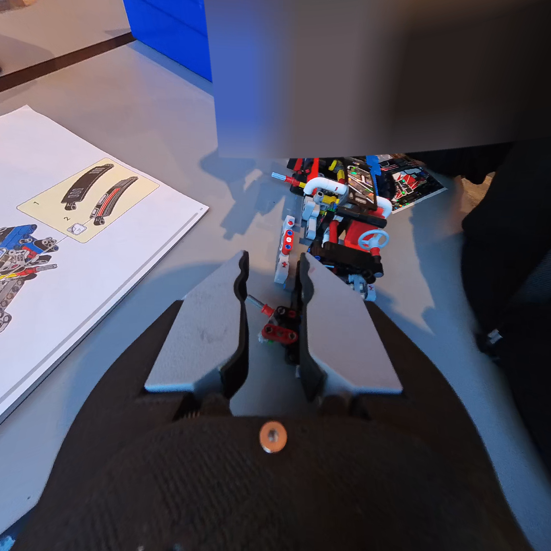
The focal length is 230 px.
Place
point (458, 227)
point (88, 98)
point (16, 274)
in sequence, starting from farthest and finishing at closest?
point (458, 227) → point (88, 98) → point (16, 274)

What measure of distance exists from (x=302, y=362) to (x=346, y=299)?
0.033m

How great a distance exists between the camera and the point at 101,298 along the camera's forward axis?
15.6 cm

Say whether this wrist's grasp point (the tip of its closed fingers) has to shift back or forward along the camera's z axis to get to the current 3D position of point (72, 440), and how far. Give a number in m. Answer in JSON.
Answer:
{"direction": "back", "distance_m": 0.100}

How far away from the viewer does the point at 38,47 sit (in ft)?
0.921

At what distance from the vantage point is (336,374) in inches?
2.61

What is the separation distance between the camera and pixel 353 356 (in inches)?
2.81

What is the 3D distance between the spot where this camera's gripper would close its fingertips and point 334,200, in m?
0.106

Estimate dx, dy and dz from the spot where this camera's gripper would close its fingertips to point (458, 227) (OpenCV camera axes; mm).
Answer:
(260, -54, 176)

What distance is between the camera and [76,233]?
0.174 m

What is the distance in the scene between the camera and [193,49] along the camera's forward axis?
0.324 m

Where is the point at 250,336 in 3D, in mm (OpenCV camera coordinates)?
(-18, 45, 172)

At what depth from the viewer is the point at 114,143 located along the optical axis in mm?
234

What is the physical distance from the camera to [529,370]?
0.649 feet

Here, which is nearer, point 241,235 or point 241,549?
point 241,549

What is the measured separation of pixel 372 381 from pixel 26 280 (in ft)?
0.680

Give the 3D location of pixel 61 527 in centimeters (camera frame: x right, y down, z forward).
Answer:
(-3.6, 4.2, 3.9)

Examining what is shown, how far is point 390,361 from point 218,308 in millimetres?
62

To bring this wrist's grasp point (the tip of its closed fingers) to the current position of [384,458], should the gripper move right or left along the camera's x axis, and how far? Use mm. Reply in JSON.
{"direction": "right", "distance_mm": 22}

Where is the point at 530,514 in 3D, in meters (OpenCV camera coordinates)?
(0.177, 0.165, 0.160)

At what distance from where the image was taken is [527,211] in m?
0.222

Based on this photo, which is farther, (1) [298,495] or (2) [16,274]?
(2) [16,274]

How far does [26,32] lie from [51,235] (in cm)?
33.6

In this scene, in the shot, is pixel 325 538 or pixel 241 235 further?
pixel 241 235

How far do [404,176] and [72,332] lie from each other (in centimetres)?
43.5

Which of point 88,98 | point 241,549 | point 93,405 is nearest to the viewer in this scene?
point 241,549

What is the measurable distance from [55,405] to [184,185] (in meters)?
0.194
